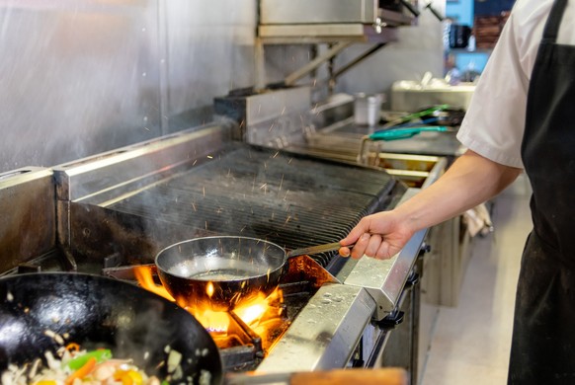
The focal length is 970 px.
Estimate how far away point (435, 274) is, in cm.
328.5
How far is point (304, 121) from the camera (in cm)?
303.7
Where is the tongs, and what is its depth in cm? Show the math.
Location: (398, 135)
Edge pixels: (362, 143), (451, 128)
Span in the image = √((451 - 362)² + (143 - 128)²) = 90 px
True span ≈ 27.9 cm
Depth = focal length × true span / span in the image = 970 × 27.9 / 90 = 300.7 cm
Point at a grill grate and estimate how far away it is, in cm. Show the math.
Location: (268, 197)
Edge pixels: (110, 207), (388, 197)
Span in the image = √((388 - 110)² + (207 - 197)²) = 278 px
True span ≈ 60.3 cm
Depth = focal length × true span / span in the image = 970 × 60.3 / 278 = 210.4 cm
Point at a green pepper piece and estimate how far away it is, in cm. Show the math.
Location: (87, 355)
Edge pixels: (67, 364), (111, 351)
Span in the image = √((111 - 67)² + (364 - 351)²) = 46 px
True span ≈ 6.9 cm
Depth = focal length × true span / span in the image = 970 × 6.9 / 46 = 145.5 cm
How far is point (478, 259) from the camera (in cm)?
399.5
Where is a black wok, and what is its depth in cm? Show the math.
Location: (224, 269)
Edge pixels: (159, 275), (339, 246)
Span in the image = √((339 - 159)² + (275 - 246)²) = 182 px
True span ≈ 32.2 cm
Depth = focal length × true span / span in the image = 970 × 32.2 / 182 = 171.6 cm
